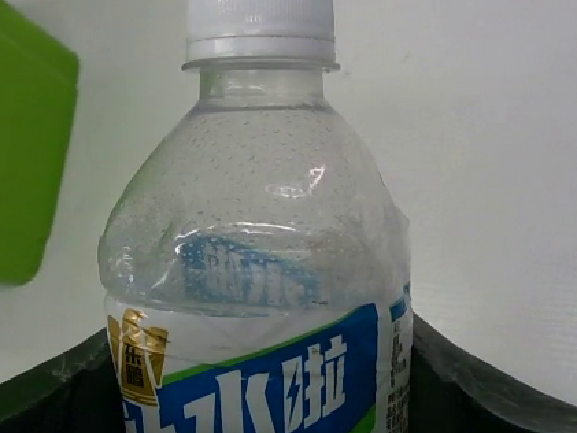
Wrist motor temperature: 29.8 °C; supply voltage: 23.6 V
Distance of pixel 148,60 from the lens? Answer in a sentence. Seen from the camera, pixel 148,60 lies at a depth of 49.5 centimeters.
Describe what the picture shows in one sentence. A clear plastic bottle with a white cap and a blue, white and green label sits between dark gripper fingers over a pale surface, with a green object at the left.
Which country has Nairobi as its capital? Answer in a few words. Kenya
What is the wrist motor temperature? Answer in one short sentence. The wrist motor temperature is 29.8 °C.
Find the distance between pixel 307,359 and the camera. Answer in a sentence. Pixel 307,359 sits 8.9 centimeters from the camera.
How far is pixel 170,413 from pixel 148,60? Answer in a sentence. Going straight from pixel 170,413 to pixel 148,60 covers 45.3 centimeters.
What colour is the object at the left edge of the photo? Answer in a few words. Bright green
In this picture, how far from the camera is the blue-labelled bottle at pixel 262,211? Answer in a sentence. The camera's distance to the blue-labelled bottle at pixel 262,211 comes out to 9.7 centimeters.
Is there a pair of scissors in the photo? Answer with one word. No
